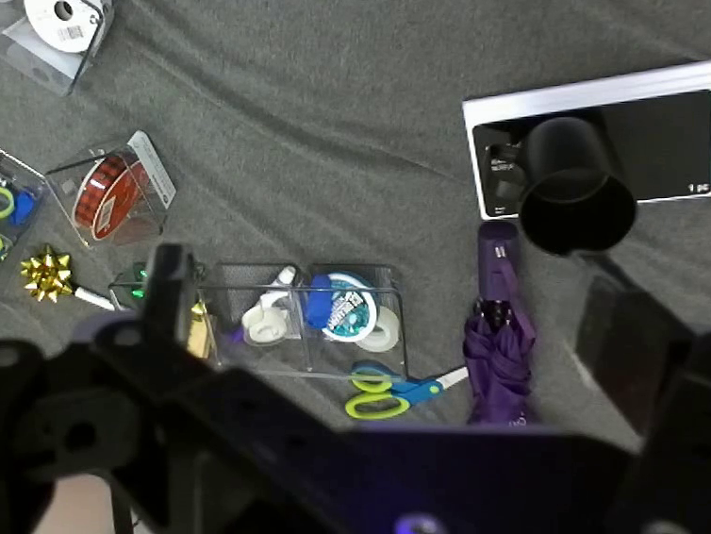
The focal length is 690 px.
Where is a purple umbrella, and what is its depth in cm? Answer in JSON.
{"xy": [500, 332], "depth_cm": 72.3}
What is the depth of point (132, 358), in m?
0.109
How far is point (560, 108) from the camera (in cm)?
60.2
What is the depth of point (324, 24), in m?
0.635
